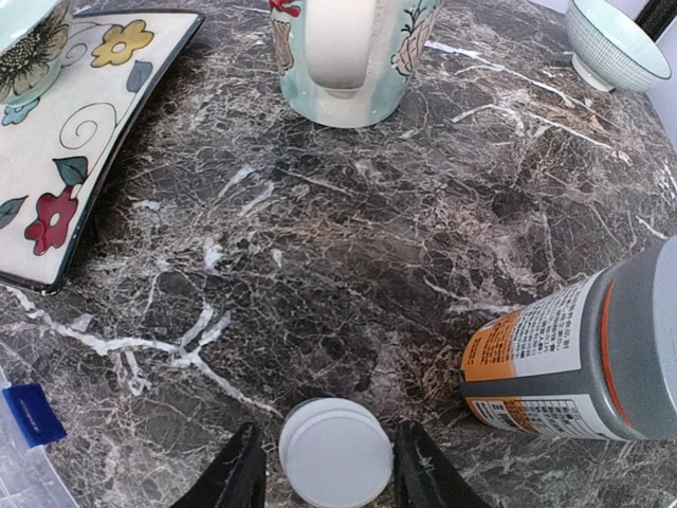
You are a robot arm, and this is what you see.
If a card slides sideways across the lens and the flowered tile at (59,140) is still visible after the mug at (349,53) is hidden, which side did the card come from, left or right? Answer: Right.
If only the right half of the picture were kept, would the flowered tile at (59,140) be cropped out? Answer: Yes.
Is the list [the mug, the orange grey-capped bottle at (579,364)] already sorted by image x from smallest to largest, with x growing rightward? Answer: Yes.
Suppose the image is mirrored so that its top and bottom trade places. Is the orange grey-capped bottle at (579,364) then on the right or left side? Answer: Right.
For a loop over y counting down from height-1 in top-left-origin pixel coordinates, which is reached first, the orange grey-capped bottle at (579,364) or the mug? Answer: The orange grey-capped bottle.
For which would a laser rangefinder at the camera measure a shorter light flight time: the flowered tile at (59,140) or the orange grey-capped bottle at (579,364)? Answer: The orange grey-capped bottle.
